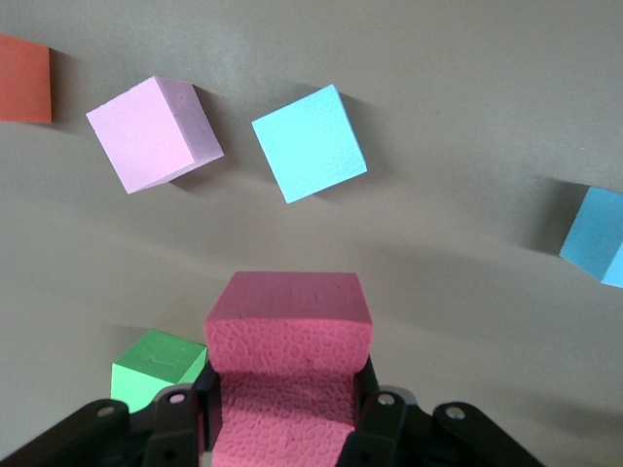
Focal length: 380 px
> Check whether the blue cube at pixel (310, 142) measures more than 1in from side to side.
yep
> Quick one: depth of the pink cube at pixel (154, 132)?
10.3in
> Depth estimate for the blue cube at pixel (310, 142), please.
9.8in
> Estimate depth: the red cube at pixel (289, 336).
5.0in
